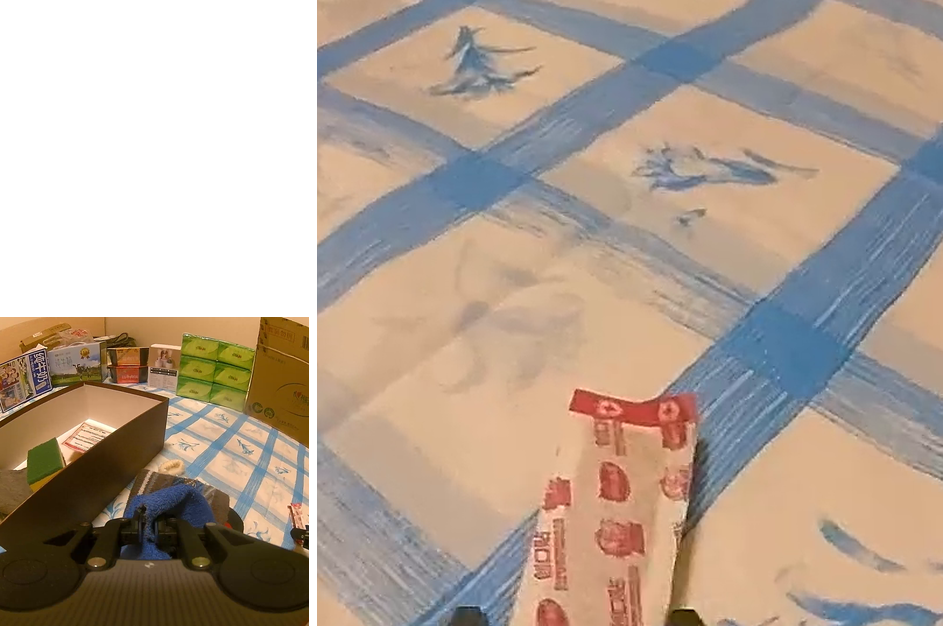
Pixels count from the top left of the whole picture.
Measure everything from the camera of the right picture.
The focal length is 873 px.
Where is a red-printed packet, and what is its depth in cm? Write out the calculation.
Pixel: (605, 583)
Opposite edges: (520, 577), (671, 602)
Apparent size = √((671 - 520)² + (602 - 577)²) = 153 px
True size ≈ 2.6 cm
Depth = focal length × true size / apparent size = 873 × 2.6 / 153 = 14.8 cm
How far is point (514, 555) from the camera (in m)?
0.184
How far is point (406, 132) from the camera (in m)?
0.294
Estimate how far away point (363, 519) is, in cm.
19.0
